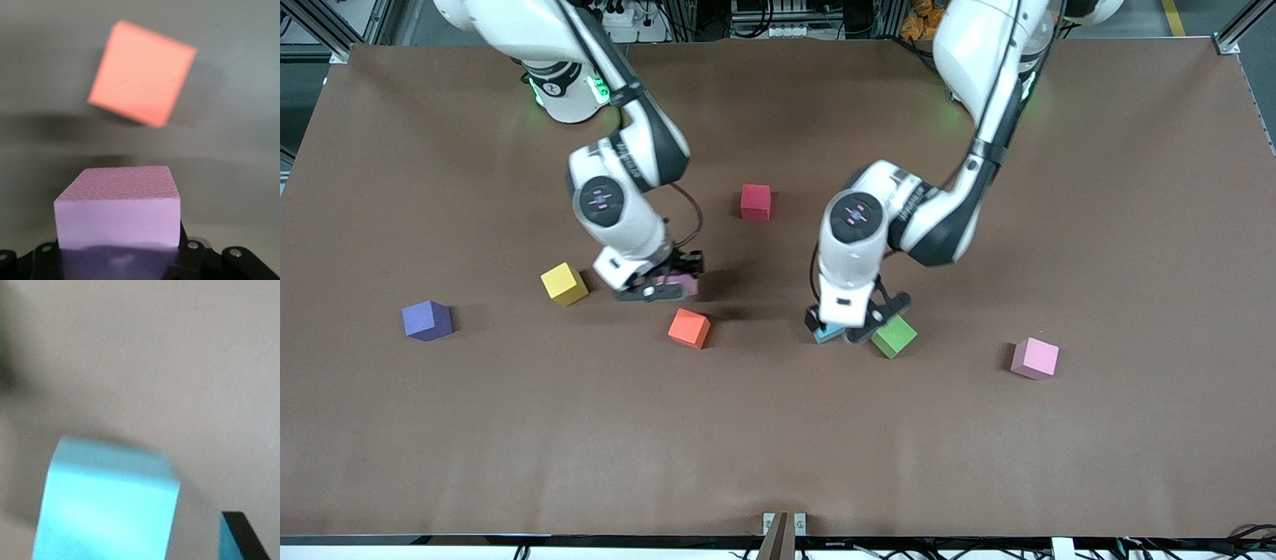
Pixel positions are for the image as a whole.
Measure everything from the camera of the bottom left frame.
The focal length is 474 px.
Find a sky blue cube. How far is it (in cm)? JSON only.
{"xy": [104, 521], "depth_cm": 21.6}
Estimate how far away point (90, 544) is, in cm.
21.7
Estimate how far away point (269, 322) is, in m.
0.272
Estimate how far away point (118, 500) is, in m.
0.216
